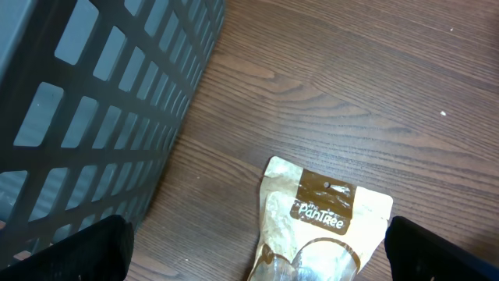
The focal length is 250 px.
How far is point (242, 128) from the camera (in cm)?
33.1
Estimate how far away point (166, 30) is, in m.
0.174
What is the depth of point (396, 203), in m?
0.316
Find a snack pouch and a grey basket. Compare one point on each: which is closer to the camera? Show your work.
Snack pouch: at (324, 215), depth ≈ 30.0 cm
Grey basket: at (104, 58), depth ≈ 12.3 cm
Comparison: 12.3 < 30.0
Closer: grey basket
